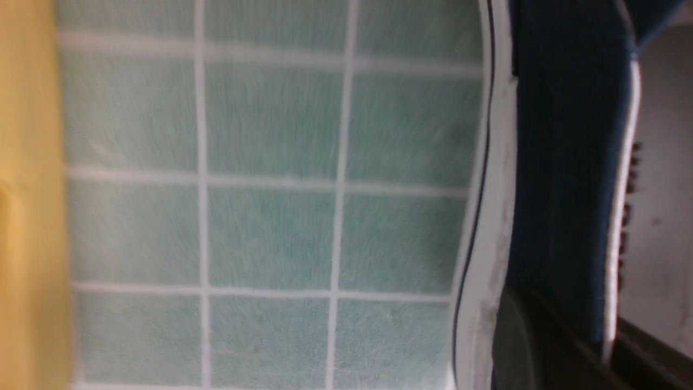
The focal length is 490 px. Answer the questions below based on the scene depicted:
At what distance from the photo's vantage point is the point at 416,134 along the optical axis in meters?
0.17

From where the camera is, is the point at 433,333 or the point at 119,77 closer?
the point at 119,77

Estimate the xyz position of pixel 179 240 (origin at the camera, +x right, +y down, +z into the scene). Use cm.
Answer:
(-5.8, 1.5, 17.0)

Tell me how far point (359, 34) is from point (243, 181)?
62mm

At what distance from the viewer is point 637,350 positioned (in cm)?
8.8

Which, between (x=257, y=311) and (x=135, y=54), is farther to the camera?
(x=257, y=311)

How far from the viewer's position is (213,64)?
15.5 centimetres

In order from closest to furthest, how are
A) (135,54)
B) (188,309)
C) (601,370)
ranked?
(601,370), (135,54), (188,309)

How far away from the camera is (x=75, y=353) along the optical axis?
17.8 cm

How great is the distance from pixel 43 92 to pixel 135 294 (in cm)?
7.4

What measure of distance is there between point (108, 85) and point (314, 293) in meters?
0.10

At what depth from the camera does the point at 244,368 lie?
18.4 cm

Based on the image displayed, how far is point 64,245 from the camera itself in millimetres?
166

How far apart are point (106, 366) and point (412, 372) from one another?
11.5 cm

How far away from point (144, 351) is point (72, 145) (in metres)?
0.08

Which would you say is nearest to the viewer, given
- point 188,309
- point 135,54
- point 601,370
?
point 601,370

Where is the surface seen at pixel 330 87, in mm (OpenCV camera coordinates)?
(-5, -36, 160)

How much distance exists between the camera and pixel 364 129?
0.16 metres

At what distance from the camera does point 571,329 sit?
0.09 meters

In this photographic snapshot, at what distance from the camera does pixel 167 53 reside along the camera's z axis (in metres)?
0.15

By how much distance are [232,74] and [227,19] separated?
0.65 inches

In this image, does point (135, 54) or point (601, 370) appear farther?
point (135, 54)

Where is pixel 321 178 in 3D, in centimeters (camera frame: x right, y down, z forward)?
(-0.8, -0.6, 16.8)
